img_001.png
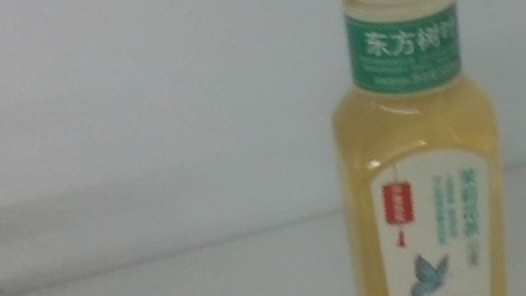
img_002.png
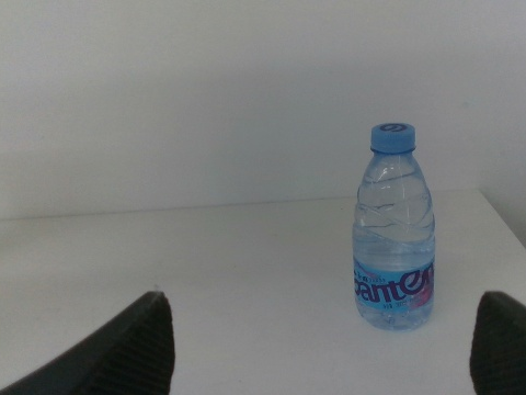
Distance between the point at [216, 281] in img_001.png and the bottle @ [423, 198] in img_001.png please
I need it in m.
0.193 metres

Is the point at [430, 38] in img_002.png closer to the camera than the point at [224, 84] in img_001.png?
nope

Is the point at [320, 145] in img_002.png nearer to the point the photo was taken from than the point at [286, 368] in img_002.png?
nope

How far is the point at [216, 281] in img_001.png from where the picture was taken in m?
0.496 metres

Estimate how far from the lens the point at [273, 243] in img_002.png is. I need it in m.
0.560 metres

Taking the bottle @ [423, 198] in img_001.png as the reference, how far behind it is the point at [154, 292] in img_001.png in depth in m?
0.167 metres

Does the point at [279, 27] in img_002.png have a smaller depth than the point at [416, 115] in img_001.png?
nope

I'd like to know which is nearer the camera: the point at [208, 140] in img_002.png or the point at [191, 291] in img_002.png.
the point at [191, 291] in img_002.png

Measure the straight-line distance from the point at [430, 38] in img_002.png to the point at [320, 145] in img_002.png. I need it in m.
0.180 metres

